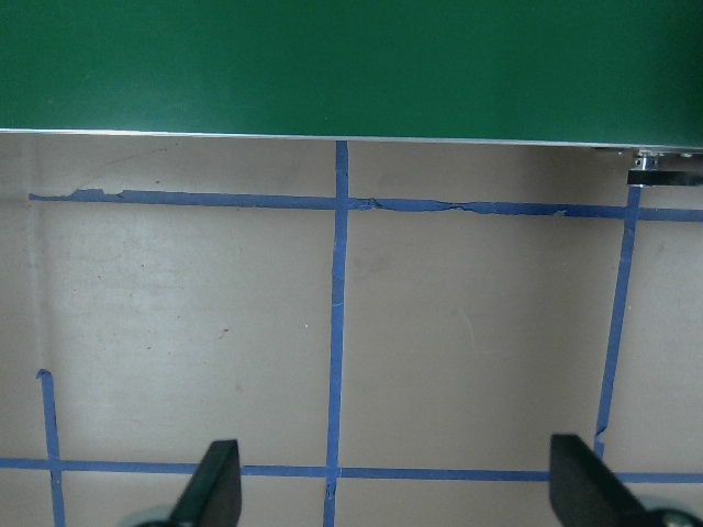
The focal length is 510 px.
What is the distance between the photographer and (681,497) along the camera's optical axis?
1.545 ft

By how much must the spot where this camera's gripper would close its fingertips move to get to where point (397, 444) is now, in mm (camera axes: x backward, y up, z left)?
(-296, -104, -27)

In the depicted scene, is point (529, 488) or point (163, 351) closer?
point (163, 351)

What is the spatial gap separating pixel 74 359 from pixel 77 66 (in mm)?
245

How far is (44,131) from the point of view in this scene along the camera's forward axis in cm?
33.3

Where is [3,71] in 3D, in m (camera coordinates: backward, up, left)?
(-0.324, 0.123, 0.224)

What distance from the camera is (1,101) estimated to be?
32.7cm

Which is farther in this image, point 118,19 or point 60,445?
point 60,445

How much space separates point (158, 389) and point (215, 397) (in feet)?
0.163

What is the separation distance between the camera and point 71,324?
16.96 inches

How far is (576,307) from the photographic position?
0.434 m

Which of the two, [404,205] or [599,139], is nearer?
[599,139]

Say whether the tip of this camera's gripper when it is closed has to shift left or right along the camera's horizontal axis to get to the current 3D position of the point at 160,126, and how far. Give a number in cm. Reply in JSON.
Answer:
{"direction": "left", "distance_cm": 13.6}

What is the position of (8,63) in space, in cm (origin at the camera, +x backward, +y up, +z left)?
(-32.3, 12.8, 22.0)

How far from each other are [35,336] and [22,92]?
0.210m

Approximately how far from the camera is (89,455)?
45.4 cm

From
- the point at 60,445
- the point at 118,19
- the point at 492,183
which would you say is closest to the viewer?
the point at 118,19

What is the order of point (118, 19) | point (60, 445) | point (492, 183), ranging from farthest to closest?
1. point (60, 445)
2. point (492, 183)
3. point (118, 19)

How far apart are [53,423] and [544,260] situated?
17.60 inches

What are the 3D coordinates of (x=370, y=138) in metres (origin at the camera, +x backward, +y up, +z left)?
(-0.333, 0.081, -0.011)

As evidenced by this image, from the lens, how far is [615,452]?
46.1 cm

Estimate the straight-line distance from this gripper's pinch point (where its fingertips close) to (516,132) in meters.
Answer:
0.242

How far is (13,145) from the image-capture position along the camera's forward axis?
40.2 centimetres

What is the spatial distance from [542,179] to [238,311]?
272mm

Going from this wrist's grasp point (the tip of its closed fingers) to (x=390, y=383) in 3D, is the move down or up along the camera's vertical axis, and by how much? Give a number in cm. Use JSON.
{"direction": "down", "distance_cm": 4.7}

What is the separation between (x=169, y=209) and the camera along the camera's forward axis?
413 millimetres

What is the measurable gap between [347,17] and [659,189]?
0.286m
